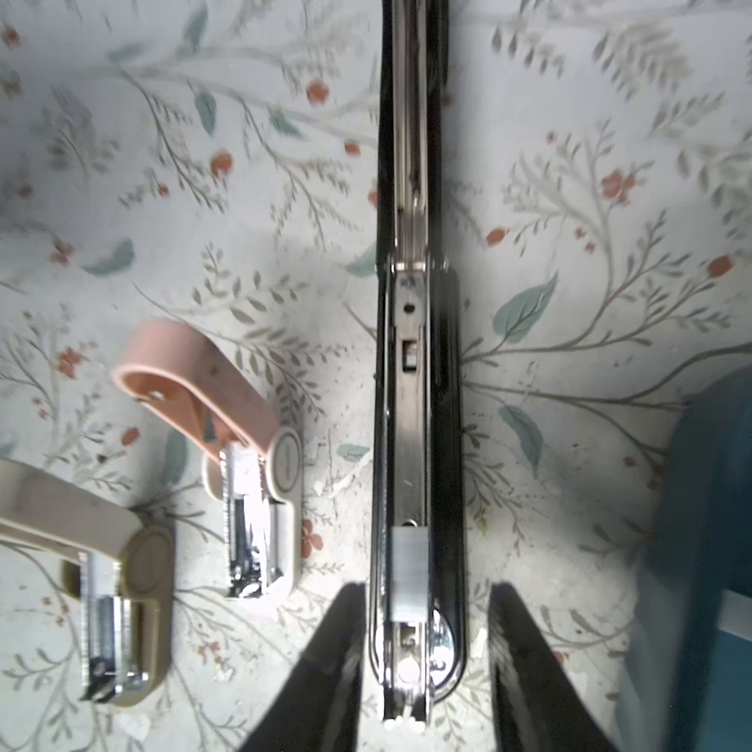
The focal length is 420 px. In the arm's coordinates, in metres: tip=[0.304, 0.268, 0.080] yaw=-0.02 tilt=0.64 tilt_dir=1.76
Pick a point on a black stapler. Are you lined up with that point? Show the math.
Black stapler: at (413, 390)
Going straight down, the gripper lands at: (445, 547)
Error right in the picture: about -0.009 m
Error up in the picture: about 0.049 m
Picture right, in the arm's axes = (cos(yaw), sin(yaw)) = (cos(-0.02), sin(-0.02)) = (1.000, -0.020)
Picture up, in the arm's axes = (-sin(yaw), cos(yaw)) = (0.020, 1.000)
Move = error right * picture right + error up * picture up = -0.009 * (1.000, -0.020) + 0.049 * (0.020, 1.000) = (-0.008, 0.049) m
New position = tip + move = (0.304, 0.268) + (-0.008, 0.049) = (0.296, 0.317) m
Distance to move = sqrt((-0.008)^2 + 0.049^2) = 0.050 m
Lined up (within 0.02 m)? 0.050 >= 0.02, so no
